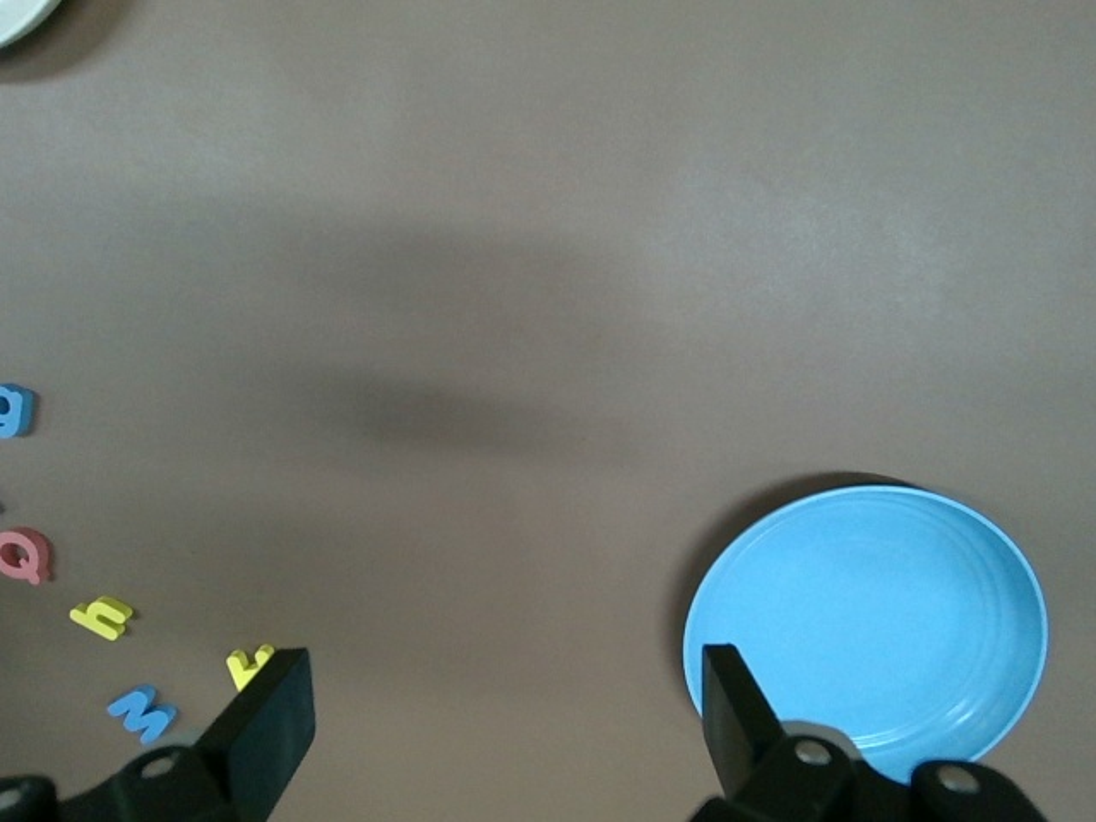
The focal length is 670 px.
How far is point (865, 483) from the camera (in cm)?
37.1
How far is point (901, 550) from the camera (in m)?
0.373
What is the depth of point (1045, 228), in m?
0.332
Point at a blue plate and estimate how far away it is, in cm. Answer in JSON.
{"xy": [881, 608], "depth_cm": 38.3}
